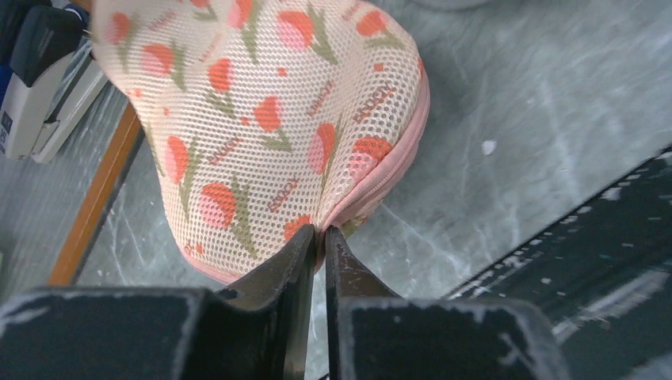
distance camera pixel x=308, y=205 Roughly 17.7cm.
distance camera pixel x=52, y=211 Roughly 35.7cm.
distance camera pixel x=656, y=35 Roughly 22.7cm.
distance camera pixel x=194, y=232 Roughly 18.6cm.
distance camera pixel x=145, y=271 Roughly 33.8cm.
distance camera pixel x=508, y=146 Roughly 25.4cm.
